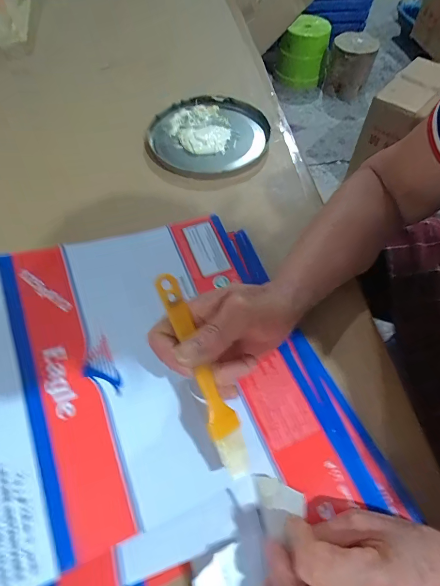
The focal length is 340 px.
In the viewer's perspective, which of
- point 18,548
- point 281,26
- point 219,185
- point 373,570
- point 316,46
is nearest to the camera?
point 373,570

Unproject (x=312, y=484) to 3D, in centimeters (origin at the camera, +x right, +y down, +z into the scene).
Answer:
(6.6, 13.5, 23.6)

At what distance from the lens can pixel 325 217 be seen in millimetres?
343

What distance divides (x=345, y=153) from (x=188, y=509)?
1.700m

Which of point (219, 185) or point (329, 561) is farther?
point (219, 185)

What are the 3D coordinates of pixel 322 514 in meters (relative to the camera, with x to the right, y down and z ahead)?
(0.069, 0.150, 0.226)

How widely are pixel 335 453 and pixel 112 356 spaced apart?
0.617 feet

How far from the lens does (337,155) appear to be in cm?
160.0

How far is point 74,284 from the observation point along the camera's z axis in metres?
0.283

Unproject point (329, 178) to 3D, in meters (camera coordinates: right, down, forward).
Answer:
(0.502, -0.526, 1.529)

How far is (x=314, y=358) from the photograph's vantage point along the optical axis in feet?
0.989

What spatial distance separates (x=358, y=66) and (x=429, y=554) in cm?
220.9

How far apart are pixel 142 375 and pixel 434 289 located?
1.248 ft

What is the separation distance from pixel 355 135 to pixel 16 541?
1930mm

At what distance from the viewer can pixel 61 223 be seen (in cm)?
40.1

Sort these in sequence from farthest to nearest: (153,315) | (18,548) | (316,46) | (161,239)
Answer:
1. (316,46)
2. (161,239)
3. (153,315)
4. (18,548)

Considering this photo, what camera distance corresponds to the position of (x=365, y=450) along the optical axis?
0.857 ft

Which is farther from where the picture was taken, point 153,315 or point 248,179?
point 248,179

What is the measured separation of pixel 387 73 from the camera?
2.057m

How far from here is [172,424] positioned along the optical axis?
25.7cm

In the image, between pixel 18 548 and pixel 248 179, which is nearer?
pixel 18 548

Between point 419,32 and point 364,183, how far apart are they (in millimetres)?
1995

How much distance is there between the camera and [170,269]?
0.314 meters
